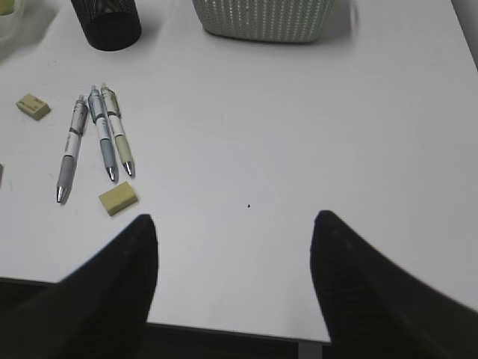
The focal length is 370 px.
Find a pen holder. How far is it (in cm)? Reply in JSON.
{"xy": [110, 22], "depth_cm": 44.9}
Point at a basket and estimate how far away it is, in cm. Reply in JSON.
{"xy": [259, 20], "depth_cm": 45.4}
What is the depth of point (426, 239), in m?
0.330
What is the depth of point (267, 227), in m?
0.338
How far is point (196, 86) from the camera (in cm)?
44.1
